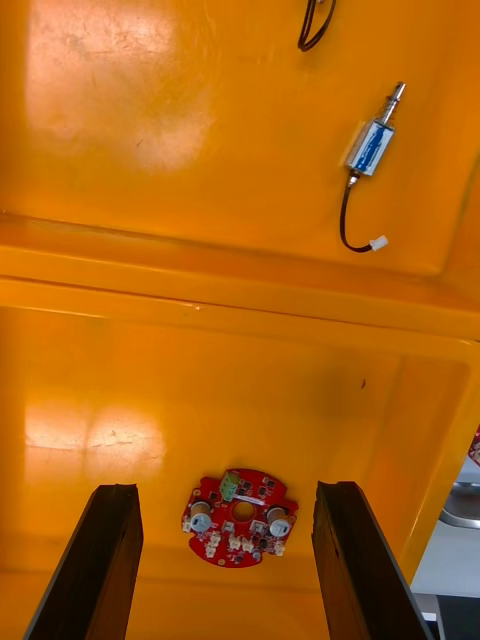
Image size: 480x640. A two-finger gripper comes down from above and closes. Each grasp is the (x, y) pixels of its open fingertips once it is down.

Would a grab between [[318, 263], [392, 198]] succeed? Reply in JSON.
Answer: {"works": false, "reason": "blocked"}

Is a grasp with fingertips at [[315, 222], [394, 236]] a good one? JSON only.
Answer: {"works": true}

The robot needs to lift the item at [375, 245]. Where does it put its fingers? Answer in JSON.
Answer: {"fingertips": [[319, 229], [388, 238]]}

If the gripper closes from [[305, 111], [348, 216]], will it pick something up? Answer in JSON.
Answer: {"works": false, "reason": "slips"}

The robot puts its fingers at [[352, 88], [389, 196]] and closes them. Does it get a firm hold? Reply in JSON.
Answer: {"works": true}

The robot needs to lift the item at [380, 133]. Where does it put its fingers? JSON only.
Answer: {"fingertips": [[343, 125], [396, 153]]}

